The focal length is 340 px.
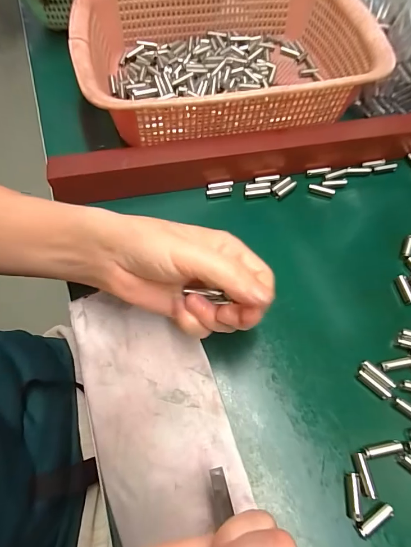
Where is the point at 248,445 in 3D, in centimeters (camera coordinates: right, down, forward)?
(2.9, 11.6, 22.8)

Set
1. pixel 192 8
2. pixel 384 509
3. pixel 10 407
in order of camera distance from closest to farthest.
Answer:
pixel 384 509, pixel 10 407, pixel 192 8

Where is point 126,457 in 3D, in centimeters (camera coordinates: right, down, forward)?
(-5.0, 11.6, 21.4)

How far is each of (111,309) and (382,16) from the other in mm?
411

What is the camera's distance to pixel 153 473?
0.213 m

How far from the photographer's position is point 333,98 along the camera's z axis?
0.329 meters

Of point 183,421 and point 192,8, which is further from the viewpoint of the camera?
point 192,8

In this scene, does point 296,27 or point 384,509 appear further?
point 296,27

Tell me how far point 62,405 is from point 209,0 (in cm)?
49.1

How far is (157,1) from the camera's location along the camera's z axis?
392mm

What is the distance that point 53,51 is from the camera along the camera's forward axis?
460 mm

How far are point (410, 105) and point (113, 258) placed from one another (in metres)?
0.346

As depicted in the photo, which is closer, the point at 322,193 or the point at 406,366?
the point at 406,366

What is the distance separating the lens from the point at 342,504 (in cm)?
21.2

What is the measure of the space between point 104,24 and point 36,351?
38.9 cm

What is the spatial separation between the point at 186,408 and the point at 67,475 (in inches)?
6.53

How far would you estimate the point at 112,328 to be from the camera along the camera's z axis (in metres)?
0.265

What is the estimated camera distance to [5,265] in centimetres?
25.4

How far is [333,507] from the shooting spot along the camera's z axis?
0.212 meters

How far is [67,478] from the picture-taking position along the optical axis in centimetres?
31.2

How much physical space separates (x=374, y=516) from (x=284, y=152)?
29.8 centimetres

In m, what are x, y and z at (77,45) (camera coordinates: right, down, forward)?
(-0.117, -0.210, 0.313)

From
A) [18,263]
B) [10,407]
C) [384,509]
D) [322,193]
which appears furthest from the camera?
[322,193]
